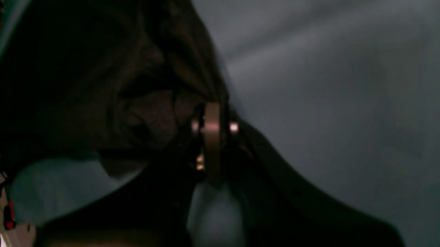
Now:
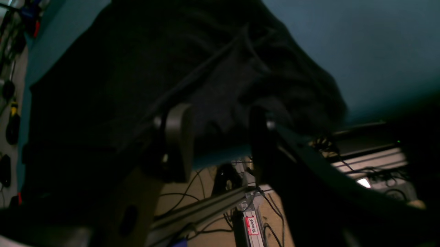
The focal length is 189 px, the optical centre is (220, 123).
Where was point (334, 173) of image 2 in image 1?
on the gripper
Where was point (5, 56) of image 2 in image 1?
out of view
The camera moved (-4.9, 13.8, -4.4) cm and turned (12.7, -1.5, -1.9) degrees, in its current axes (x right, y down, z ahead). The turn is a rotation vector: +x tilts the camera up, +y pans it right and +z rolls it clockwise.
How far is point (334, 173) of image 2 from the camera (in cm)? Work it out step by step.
Same point in image 1: it moves with the camera, so can't triangulate
Estimated depth ~ 6.0 cm
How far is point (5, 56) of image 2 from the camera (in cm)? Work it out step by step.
Same point in image 1: out of view, so can't triangulate
Estimated depth ~ 73.0 cm
